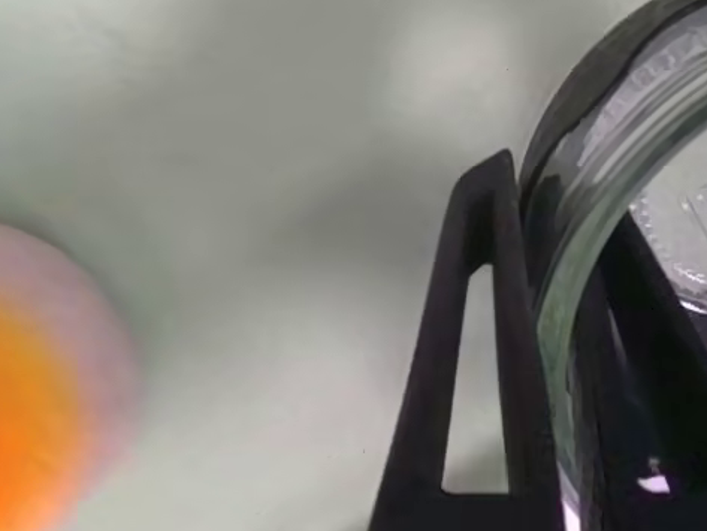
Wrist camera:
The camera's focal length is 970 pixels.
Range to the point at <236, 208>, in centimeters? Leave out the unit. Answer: 19.5
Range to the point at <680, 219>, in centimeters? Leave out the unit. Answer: 13.8
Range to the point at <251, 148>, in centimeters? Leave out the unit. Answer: 19.2
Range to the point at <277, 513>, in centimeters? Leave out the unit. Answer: 21.5
